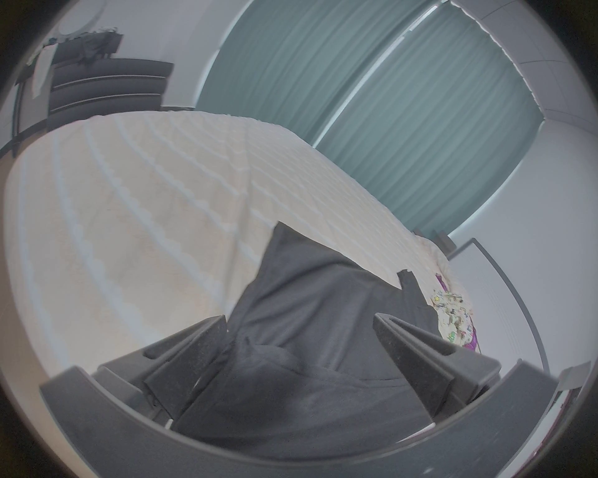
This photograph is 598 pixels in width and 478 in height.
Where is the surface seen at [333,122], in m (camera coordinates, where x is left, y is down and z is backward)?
(-0.323, -1.064, -1.266)

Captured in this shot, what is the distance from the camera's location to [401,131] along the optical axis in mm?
1130

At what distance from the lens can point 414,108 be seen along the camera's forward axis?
964mm

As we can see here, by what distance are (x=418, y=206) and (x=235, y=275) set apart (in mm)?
1910

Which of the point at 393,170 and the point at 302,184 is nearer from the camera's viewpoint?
the point at 302,184

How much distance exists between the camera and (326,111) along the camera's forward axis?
4.033 feet

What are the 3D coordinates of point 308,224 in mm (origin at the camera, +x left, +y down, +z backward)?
(-21, -31, -345)

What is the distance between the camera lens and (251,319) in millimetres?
154

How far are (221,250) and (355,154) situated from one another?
157.4 centimetres

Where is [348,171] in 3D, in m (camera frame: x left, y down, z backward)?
(-0.498, -0.668, -1.484)

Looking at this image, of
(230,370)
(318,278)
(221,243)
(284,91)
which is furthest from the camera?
(284,91)

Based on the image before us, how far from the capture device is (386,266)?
1.456 ft

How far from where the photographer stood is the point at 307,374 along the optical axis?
13.8cm

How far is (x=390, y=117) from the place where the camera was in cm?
109.5

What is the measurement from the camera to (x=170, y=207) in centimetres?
17.9

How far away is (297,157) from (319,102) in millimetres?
1042

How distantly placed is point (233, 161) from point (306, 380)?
1.376 feet

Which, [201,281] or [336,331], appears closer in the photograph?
[201,281]

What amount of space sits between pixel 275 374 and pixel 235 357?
0.134 feet

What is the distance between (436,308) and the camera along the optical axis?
472 millimetres

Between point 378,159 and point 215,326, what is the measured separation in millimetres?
1697

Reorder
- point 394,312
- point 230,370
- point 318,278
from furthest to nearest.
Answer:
point 394,312 > point 318,278 > point 230,370

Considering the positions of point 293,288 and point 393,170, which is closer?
point 293,288
